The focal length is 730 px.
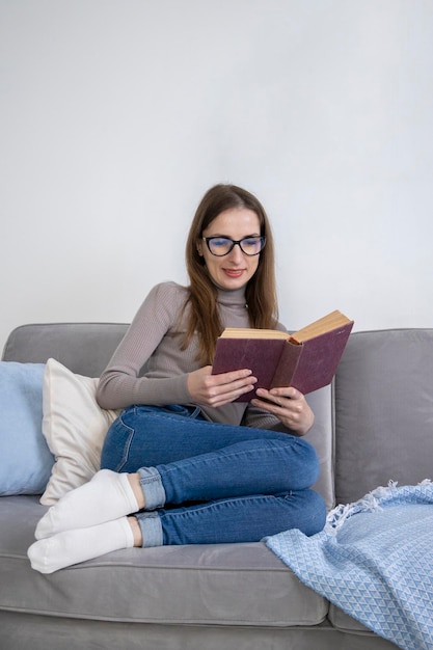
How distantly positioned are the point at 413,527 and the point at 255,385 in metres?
0.48

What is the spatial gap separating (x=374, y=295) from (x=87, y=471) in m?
1.29

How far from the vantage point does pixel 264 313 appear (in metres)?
2.13

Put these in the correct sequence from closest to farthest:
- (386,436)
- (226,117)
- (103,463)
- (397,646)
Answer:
(397,646)
(103,463)
(386,436)
(226,117)

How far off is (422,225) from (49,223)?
1.39 metres

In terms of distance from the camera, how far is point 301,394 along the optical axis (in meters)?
1.79

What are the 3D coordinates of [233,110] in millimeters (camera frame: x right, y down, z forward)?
(61, -793, 2691)

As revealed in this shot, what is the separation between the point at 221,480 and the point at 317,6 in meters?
1.89

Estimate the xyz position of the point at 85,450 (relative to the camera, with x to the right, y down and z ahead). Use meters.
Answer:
(-0.34, 0.32, 1.88)

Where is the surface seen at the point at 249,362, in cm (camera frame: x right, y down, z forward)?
(8, 9, 166)

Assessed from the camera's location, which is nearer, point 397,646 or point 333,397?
point 397,646

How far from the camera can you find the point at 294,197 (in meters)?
2.67

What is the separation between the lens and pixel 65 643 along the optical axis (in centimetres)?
151

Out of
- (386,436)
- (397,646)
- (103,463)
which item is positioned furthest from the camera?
(386,436)

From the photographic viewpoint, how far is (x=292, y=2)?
2.67 metres

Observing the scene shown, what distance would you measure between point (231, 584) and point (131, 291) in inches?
59.5

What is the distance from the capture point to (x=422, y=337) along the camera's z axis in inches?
86.1

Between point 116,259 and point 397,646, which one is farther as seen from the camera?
point 116,259

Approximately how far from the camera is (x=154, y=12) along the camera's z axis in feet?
8.97

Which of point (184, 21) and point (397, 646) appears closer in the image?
point (397, 646)

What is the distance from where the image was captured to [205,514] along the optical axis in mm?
1546

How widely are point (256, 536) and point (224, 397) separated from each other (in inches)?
12.8

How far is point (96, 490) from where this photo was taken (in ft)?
4.82
